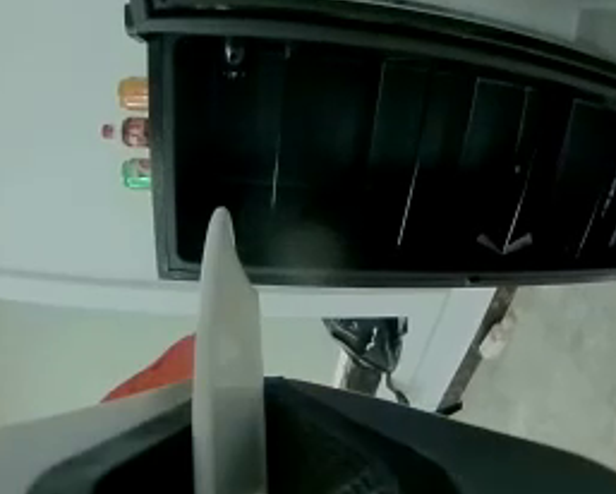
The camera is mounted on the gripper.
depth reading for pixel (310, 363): 1.54 m
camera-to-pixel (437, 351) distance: 1.38 m
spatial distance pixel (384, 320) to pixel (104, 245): 0.96 m
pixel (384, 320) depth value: 1.27 m
